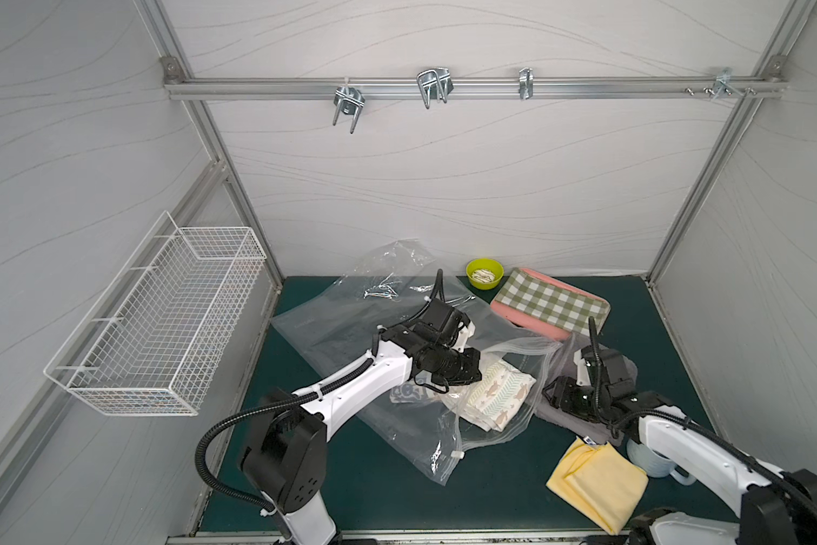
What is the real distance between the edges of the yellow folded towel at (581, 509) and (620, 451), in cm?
16.0
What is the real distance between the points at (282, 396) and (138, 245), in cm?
43.8
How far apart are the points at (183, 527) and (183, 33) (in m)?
1.001
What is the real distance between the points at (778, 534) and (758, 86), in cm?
84.9
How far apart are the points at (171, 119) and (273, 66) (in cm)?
23.0
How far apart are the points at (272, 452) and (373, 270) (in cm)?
75.4
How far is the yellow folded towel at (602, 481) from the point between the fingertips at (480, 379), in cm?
33.6
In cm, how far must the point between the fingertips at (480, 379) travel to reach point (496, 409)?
11.0
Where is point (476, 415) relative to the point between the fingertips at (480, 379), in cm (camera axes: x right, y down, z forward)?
-0.5, 9.7, 7.1
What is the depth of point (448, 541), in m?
0.788
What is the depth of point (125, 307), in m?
0.645
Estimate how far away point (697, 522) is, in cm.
59.1
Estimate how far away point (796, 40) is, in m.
0.764
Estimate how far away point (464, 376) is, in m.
0.752
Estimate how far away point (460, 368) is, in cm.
75.6
